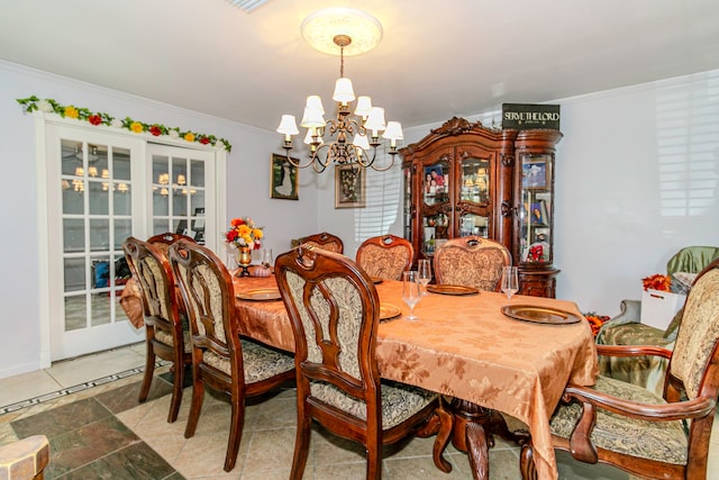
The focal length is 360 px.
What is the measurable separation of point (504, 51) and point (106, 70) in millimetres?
2897

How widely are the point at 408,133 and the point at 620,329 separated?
2933mm

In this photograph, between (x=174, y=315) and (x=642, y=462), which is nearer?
(x=642, y=462)

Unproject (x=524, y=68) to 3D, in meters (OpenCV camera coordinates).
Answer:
(1.21, -1.27, 2.62)

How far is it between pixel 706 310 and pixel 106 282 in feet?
13.2

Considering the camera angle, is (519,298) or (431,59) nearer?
(519,298)

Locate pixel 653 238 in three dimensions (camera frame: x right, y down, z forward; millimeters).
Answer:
(2431, -9, 2949)

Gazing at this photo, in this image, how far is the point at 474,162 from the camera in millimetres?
3352

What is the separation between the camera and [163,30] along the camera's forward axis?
6.98 feet

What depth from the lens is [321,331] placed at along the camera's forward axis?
4.42ft

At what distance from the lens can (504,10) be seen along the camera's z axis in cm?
191

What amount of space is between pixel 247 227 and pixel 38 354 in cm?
204

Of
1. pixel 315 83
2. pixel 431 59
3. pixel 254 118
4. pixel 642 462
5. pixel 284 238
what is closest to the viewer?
pixel 642 462

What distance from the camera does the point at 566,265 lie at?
337 cm

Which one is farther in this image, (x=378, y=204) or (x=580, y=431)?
(x=378, y=204)

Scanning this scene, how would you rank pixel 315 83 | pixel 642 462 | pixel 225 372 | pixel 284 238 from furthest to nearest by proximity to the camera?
pixel 284 238 → pixel 315 83 → pixel 225 372 → pixel 642 462

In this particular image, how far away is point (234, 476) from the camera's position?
5.40 feet

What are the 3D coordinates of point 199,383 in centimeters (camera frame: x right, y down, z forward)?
(-84, 75, 187)

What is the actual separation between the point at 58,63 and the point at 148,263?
6.03 feet

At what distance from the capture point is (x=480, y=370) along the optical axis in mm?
1089

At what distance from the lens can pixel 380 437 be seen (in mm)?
1259

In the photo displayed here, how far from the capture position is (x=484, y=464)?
1.35 m

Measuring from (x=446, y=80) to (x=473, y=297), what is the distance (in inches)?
72.2
